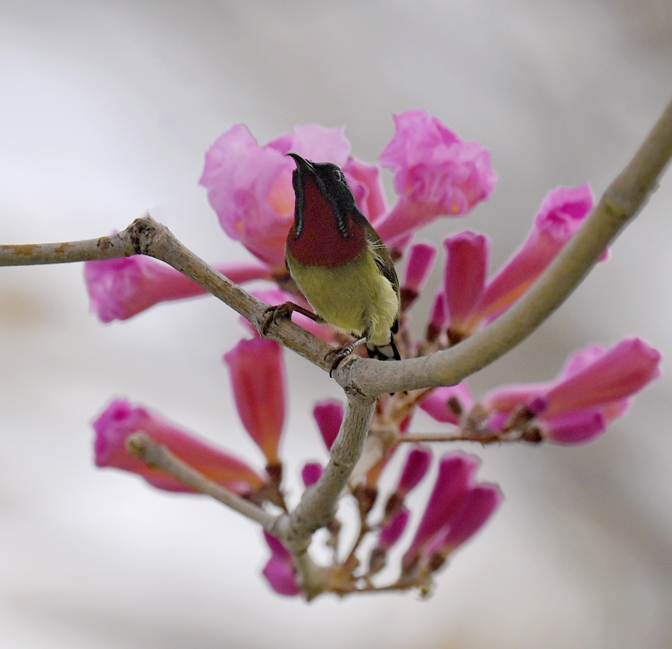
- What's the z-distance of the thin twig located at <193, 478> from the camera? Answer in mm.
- It's roughly 382 millimeters from the lens.
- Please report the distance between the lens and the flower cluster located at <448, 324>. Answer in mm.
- Close to 416 millimeters.
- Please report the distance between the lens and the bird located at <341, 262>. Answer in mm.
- Looks like 391 millimeters.
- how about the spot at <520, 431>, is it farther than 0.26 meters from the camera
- Yes
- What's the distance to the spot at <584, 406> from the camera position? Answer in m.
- Estimated at 0.415 meters.
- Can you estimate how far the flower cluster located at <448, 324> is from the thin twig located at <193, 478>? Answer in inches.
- 4.3 inches or so.
